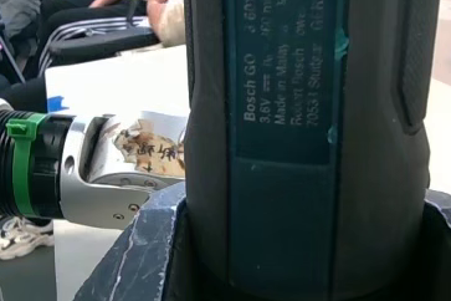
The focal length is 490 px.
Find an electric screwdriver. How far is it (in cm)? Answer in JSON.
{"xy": [311, 34], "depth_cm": 5.9}
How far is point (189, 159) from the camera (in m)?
0.071
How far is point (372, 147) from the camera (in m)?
0.062
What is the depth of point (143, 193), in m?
0.231
